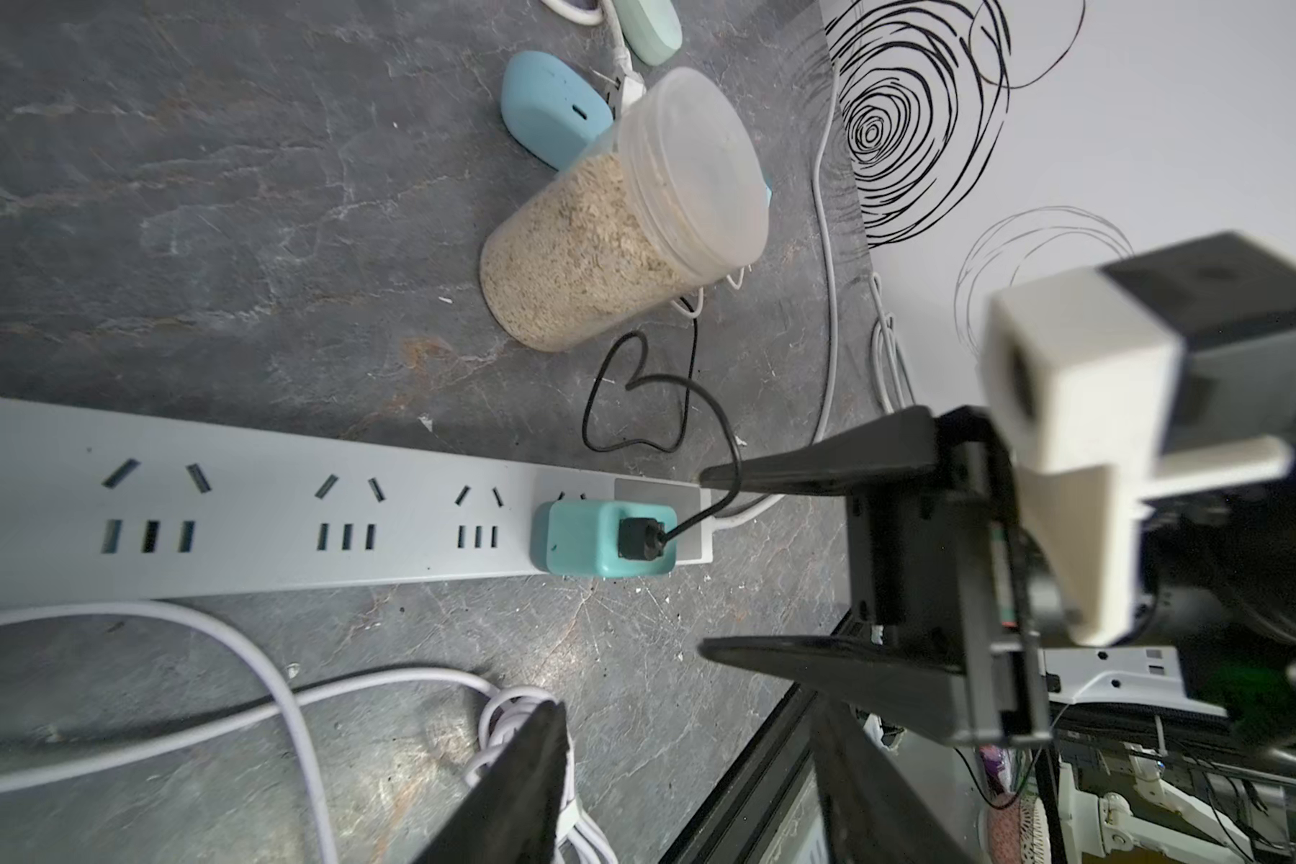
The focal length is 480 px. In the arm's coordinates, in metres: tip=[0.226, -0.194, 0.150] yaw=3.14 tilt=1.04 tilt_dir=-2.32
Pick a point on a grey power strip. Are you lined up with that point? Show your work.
Grey power strip: pixel (299, 524)
Spot straight below the gripper: (405, 633)
Offset right in the picture: about -0.043 m
Offset up in the picture: about 0.036 m
Picture right, in the arm's axes = (cos(yaw), sin(yaw)) = (cos(3.14), sin(3.14)) = (-1.000, 0.002)
Picture up, in the arm's axes = (-sin(yaw), cos(yaw)) = (-0.002, -1.000)
Move = offset right * picture right + offset up * picture up = -0.043 * (-1.000, 0.002) + 0.036 * (-0.002, -1.000) = (0.043, -0.036) m
Goal = tip + move = (0.226, -0.194) + (0.043, -0.036) = (0.269, -0.230) m
Length of the move = sqrt(0.043^2 + (-0.036)^2) = 0.056 m
Lined up (within 0.02 m)? 0.056 >= 0.02, so no
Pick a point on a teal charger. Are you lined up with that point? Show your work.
Teal charger: pixel (584, 538)
Spot straight below the gripper: (405, 633)
Offset right in the picture: about 0.032 m
Offset up in the picture: about 0.032 m
Picture right, in the arm's axes = (cos(yaw), sin(yaw)) = (cos(3.14), sin(3.14)) = (-1.000, 0.002)
Picture up, in the arm's axes = (-sin(yaw), cos(yaw)) = (-0.002, -1.000)
Move = offset right * picture right + offset up * picture up = 0.032 * (-1.000, 0.002) + 0.032 * (-0.002, -1.000) = (-0.032, -0.032) m
Goal = tip + move = (0.226, -0.194) + (-0.032, -0.032) = (0.194, -0.226) m
Length of the move = sqrt((-0.032)^2 + (-0.032)^2) = 0.045 m
Lined up (within 0.02 m)? 0.045 >= 0.02, so no
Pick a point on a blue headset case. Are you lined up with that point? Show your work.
Blue headset case: pixel (542, 105)
Spot straight below the gripper: (405, 633)
Offset right in the picture: about 0.025 m
Offset up in the picture: about 0.225 m
Picture right, in the arm's axes = (cos(yaw), sin(yaw)) = (cos(3.14), sin(3.14)) = (-1.000, 0.002)
Picture up, in the arm's axes = (-sin(yaw), cos(yaw)) = (-0.002, -1.000)
Move = offset right * picture right + offset up * picture up = 0.025 * (-1.000, 0.002) + 0.225 * (-0.002, -1.000) = (-0.025, -0.225) m
Goal = tip + move = (0.226, -0.194) + (-0.025, -0.225) = (0.201, -0.419) m
Length of the move = sqrt((-0.025)^2 + (-0.225)^2) = 0.226 m
Lined up (within 0.02 m)? 0.226 >= 0.02, so no
